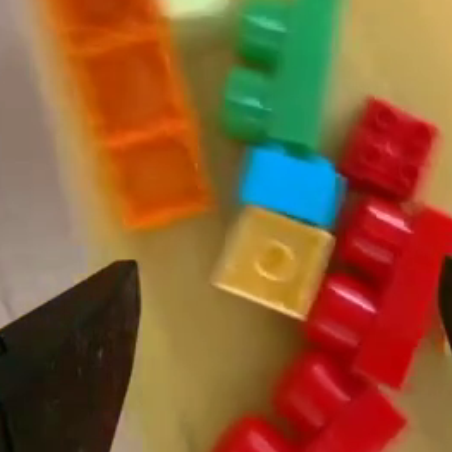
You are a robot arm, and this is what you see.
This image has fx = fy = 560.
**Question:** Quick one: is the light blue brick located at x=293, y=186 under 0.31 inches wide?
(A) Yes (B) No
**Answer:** (B) No

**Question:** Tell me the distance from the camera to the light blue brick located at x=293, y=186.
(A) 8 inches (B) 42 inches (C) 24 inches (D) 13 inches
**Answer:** (A) 8 inches

